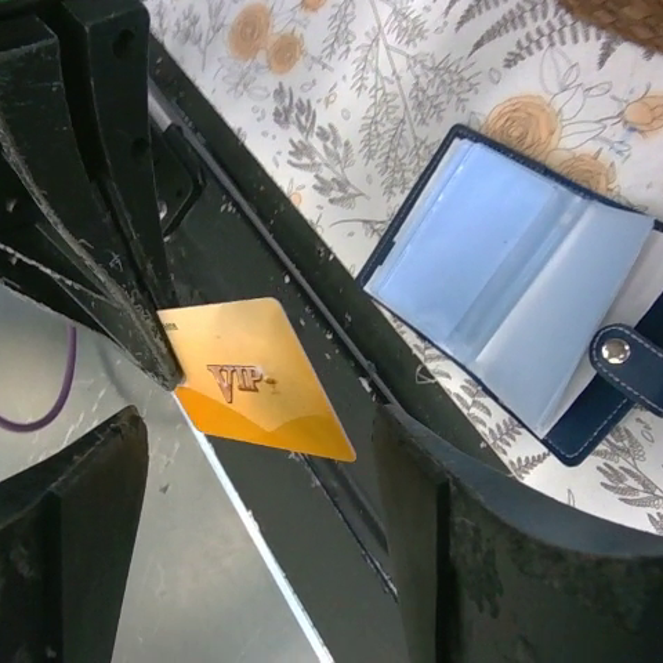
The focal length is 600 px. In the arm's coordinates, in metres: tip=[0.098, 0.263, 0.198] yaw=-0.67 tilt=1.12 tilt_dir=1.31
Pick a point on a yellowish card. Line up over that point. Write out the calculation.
Yellowish card: at (250, 394)
Going straight down, the gripper lands at: (311, 410)
Error right in the picture ≈ -0.025 m
Error up in the picture ≈ 0.004 m
Picture right, in the arm's axes = (cos(yaw), sin(yaw)) = (cos(-0.67), sin(-0.67)) = (0.784, -0.621)
Picture up, in the arm's axes = (-sin(yaw), cos(yaw)) = (0.621, 0.784)
Move = error right × picture right + error up × picture up = -0.025 × (0.784, -0.621) + 0.004 × (0.621, 0.784) = (-0.017, 0.019) m
New position = tip + move = (0.098, 0.263) + (-0.017, 0.019) = (0.081, 0.282) m
Length of the move = √((-0.017)² + 0.019²) = 0.025 m
Lined up before moving (within 0.02 m)? 0.025 ≥ 0.02, so no
